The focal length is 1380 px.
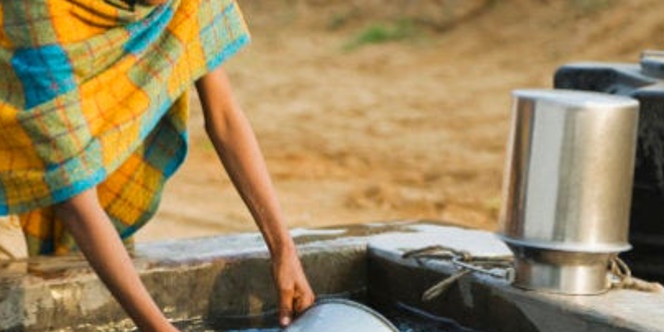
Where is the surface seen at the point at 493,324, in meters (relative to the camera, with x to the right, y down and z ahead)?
(0.37, 0.37, 3.19)

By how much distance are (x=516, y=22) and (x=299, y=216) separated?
14.6 ft

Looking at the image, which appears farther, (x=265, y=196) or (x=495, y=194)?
(x=495, y=194)

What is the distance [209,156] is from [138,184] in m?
4.74

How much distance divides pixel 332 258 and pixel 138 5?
3.09ft

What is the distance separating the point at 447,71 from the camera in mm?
10212

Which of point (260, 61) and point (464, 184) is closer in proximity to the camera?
point (464, 184)

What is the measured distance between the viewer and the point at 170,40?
3.14m

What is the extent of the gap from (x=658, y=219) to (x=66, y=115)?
5.33 ft

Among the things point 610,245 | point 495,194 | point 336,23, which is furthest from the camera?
point 336,23

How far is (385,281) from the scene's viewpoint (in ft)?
11.7

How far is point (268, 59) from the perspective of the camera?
1092 cm

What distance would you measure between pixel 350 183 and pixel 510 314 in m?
4.56

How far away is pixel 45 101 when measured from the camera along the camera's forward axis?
9.27 ft

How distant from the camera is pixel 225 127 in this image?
3223 millimetres

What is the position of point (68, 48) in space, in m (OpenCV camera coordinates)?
(-0.55, -0.24, 2.84)

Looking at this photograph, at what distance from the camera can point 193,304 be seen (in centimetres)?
342

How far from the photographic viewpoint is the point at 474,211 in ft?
23.1

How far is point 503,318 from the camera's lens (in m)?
3.15

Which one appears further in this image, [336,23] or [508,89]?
[336,23]

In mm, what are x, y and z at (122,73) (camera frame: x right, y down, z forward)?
(-466, -207, 3049)

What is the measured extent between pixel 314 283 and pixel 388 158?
466 centimetres

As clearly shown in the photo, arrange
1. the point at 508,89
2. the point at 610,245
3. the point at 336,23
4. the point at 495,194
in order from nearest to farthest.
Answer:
the point at 610,245 < the point at 495,194 < the point at 508,89 < the point at 336,23
